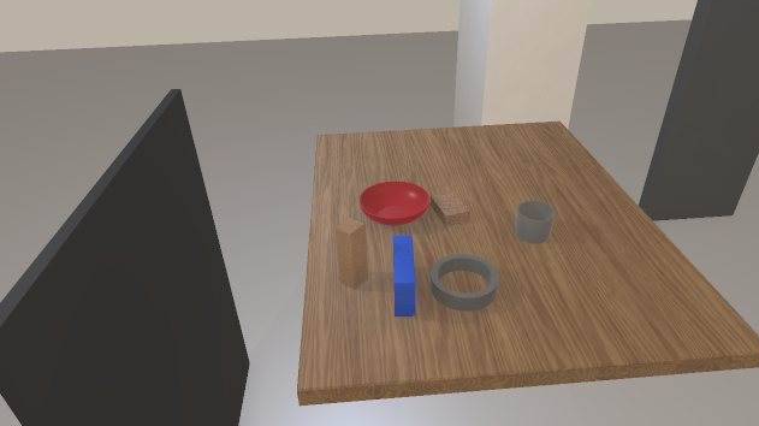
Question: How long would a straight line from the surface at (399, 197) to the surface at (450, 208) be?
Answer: About 10cm

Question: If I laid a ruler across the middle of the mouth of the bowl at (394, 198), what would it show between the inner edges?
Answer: About 12cm

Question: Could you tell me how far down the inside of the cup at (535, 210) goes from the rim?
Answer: About 4cm

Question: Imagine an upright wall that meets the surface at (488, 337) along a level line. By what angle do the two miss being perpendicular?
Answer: About 0 deg

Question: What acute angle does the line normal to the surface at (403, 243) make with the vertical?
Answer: About 0 deg

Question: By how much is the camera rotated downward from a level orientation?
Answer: About 33 deg

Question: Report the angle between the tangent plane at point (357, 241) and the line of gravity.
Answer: About 0 deg

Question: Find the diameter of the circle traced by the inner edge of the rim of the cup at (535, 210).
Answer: About 6cm

